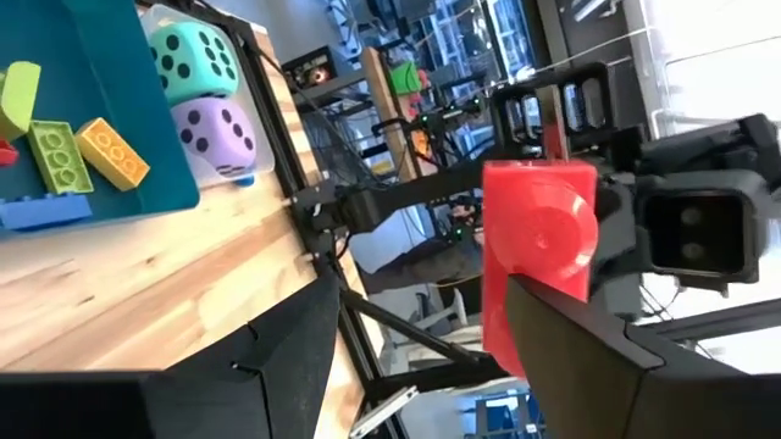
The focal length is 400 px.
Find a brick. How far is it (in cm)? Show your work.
Pixel: (536, 244)
Edge pixels: (483, 268), (590, 268)
Size in the image = 590 - 483 = 107 px
Physical size ~ 2.7 cm
Depth = focal length * physical size / size in the image = 400 * 2.7 / 107 = 10.1 cm
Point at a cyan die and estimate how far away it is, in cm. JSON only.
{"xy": [195, 60], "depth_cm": 44.7}
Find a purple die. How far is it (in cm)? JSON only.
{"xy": [215, 132], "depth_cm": 44.8}
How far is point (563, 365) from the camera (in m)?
0.079
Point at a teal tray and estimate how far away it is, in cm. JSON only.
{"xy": [73, 122], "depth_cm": 37.5}
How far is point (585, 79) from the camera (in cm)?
18.3
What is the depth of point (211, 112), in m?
0.450
